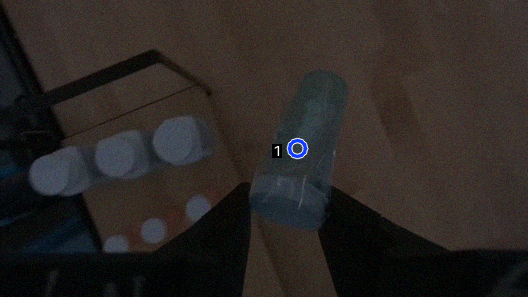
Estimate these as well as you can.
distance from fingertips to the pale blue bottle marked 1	23 mm
